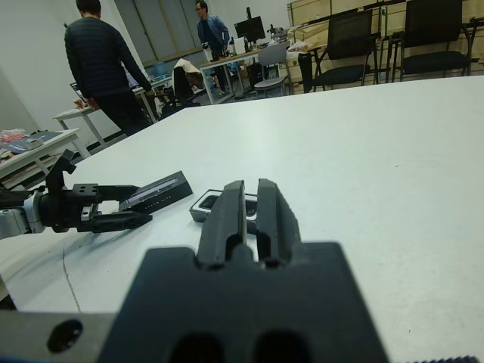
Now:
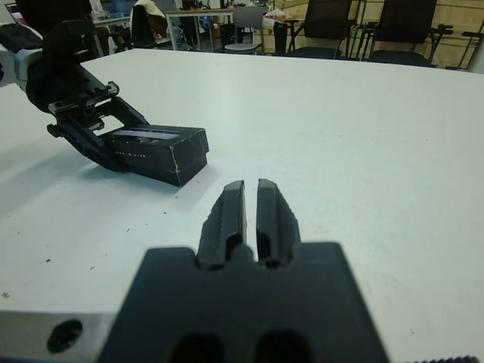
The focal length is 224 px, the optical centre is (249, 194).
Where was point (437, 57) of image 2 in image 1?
[476, 51]
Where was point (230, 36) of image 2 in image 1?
[256, 74]
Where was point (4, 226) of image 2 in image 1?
[125, 284]
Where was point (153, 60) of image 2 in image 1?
[202, 116]
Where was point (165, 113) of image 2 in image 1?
[226, 167]
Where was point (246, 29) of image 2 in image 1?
[271, 65]
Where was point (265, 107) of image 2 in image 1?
[314, 147]
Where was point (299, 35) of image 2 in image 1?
[323, 60]
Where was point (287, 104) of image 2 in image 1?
[335, 141]
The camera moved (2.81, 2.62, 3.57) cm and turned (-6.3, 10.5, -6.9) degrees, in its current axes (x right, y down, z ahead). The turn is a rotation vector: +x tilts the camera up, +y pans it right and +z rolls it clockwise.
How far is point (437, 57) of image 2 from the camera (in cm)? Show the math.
In image 1: (476, 51)
Lens distortion: too large to triangulate
Depth by eye ≈ 214.3 cm
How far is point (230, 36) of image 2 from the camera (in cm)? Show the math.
In image 1: (256, 74)
Lens distortion: small
With the camera's turn undone = (256, 74) rotated by (6.3, -10.5, 6.9) degrees = (231, 39)
Disparity in y = 39 − 36 = 3 px, too small to triangulate
Depth by eye ≈ 349.6 cm
